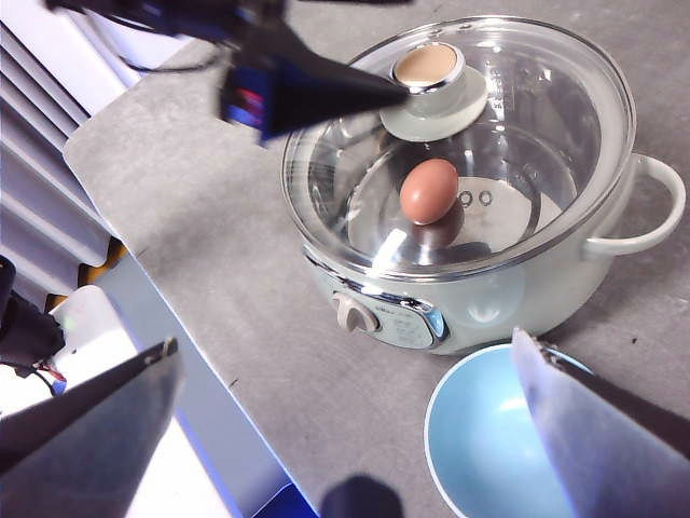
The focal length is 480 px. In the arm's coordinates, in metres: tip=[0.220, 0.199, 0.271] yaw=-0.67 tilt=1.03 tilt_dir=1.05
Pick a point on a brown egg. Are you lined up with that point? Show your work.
Brown egg: pixel (430, 191)
Spot straight below the gripper: (443, 515)
Gap right in the image ≈ 0.023 m, ignoring height (the point only appears left of the landing spot because of the viewpoint)
Gap up in the image ≈ 0.208 m
Image right, in the arm's axes = (cos(yaw), sin(yaw)) = (cos(-0.67), sin(-0.67)) = (0.784, -0.621)
Image up, in the arm's axes = (-sin(yaw), cos(yaw)) = (0.621, 0.784)
Move = gap right · image right + gap up · image up = 0.023 · (0.784, -0.621) + 0.208 · (0.621, 0.784) = (0.147, 0.149) m
Goal = tip + move = (0.220, 0.199) + (0.147, 0.149) = (0.367, 0.348) m
Distance to move = √(0.147² + 0.149²) = 0.209 m
Lined up (within 0.02 m)? 0.209 ≥ 0.02, so no
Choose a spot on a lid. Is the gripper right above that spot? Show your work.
Lid: pixel (539, 130)
Spot straight below the gripper: (443, 515)
Gap right in the image ≈ 0.112 m
Gap up in the image ≈ 0.251 m
Image right, in the arm's axes = (cos(yaw), sin(yaw)) = (cos(-0.67), sin(-0.67)) = (0.784, -0.621)
Image up, in the arm's axes = (-sin(yaw), cos(yaw)) = (0.621, 0.784)
Move = gap right · image right + gap up · image up = 0.112 · (0.784, -0.621) + 0.251 · (0.621, 0.784) = (0.244, 0.127) m
Goal = tip + move = (0.220, 0.199) + (0.244, 0.127) = (0.464, 0.326) m
Distance to move = √(0.244² + 0.127²) = 0.275 m
Lined up (within 0.02 m)? 0.275 ≥ 0.02, so no
